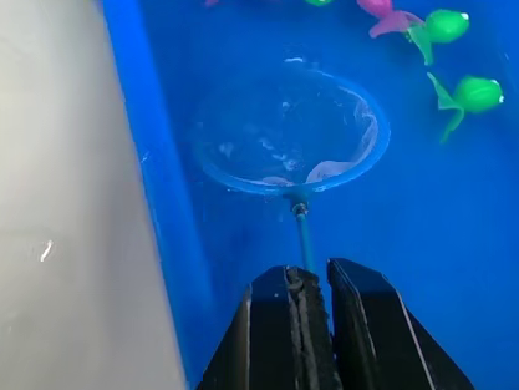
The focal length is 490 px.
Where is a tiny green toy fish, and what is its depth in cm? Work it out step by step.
Pixel: (477, 95)
Opposite edges: (439, 106), (502, 94)
Span in the image = sqrt((502 - 439)^2 + (106 - 94)^2) = 64 px
Real span ≈ 2.7 cm
Distance = focal length * real span / span in the image = 490 * 2.7 / 64 = 20.7 cm
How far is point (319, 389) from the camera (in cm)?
6.4
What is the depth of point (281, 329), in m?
0.07
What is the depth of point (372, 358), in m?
0.06
